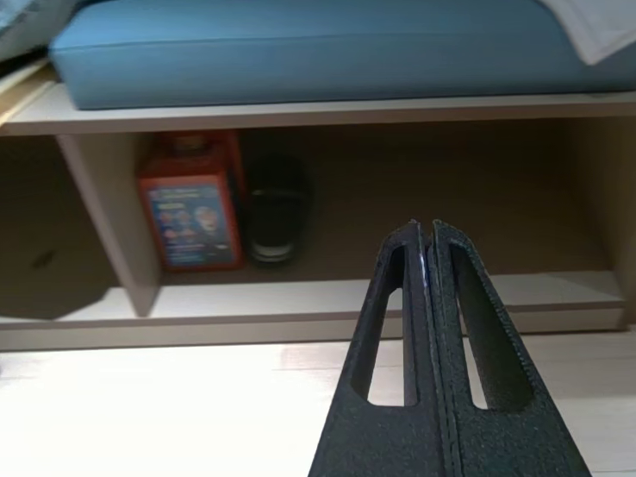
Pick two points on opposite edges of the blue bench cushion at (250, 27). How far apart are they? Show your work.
True size: about 58.0 cm
Endpoints: (61, 34), (554, 17)
Size in pixels = sqrt((554 - 61)^2 + (34 - 17)^2) = 493 px
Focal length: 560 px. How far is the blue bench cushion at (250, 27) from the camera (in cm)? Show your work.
Distance = focal length * true size / size in pixels = 560 * 58.0 / 493 = 65.9 cm
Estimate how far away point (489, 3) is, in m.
0.676
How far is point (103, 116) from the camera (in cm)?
68.3
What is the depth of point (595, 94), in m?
0.695
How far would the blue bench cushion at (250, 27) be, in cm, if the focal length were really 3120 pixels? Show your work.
Distance = focal length * true size / size in pixels = 3120 * 58.0 / 493 = 367.1 cm
